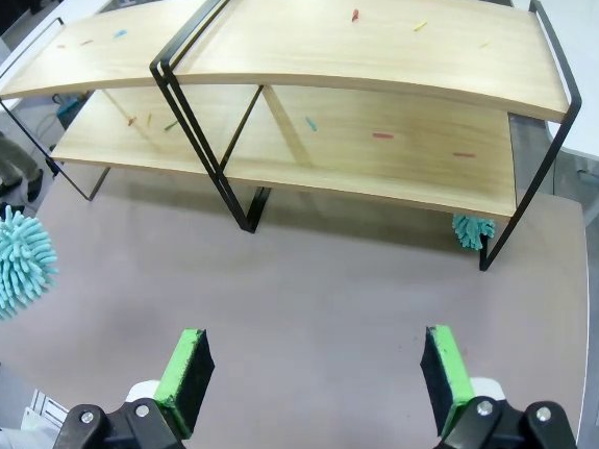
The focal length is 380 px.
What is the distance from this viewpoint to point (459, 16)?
1.143 feet

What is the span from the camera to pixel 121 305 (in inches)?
24.06

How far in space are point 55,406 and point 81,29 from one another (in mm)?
698

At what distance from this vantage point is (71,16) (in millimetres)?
1349

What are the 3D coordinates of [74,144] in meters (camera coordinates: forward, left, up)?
(0.622, 0.428, 0.154)

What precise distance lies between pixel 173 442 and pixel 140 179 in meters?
0.77

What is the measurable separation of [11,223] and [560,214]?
820mm

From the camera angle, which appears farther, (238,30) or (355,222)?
(355,222)

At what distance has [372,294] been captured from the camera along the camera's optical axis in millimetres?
558

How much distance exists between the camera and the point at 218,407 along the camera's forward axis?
0.50 m

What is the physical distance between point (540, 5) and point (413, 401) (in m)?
0.55

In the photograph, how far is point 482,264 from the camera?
53.2cm

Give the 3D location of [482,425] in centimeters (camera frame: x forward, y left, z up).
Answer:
(7.6, -4.5, -4.9)

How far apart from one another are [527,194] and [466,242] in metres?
0.21

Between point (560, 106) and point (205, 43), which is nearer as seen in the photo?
point (560, 106)

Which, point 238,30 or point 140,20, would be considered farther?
point 140,20

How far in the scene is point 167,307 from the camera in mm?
597

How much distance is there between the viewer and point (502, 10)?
352 mm

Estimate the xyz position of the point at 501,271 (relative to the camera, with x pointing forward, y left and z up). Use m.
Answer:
(0.537, -0.320, -0.073)

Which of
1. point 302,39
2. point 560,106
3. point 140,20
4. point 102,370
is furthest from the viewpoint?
point 102,370

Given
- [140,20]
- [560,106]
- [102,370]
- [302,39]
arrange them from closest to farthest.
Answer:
[560,106], [302,39], [140,20], [102,370]

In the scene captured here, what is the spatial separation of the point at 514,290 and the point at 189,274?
1.749ft

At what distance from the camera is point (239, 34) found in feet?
1.22
